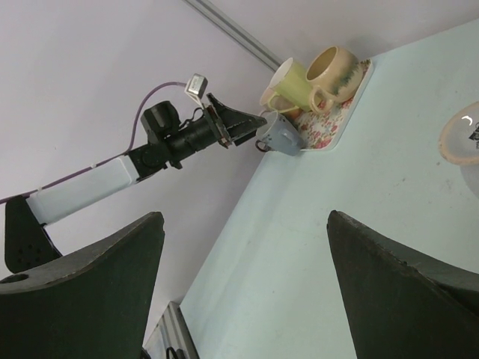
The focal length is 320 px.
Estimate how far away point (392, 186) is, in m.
0.439
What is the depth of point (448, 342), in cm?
6.3
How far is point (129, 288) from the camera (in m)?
0.105
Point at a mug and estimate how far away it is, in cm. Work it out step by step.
Position in the image: (335, 70)
Opposite edges: (310, 92), (358, 60)
Apparent size = √((358 - 310)² + (92 - 60)²) = 58 px
True size ≈ 10.4 cm
Distance = focal length × true size / apparent size = 320 × 10.4 / 58 = 57.4 cm
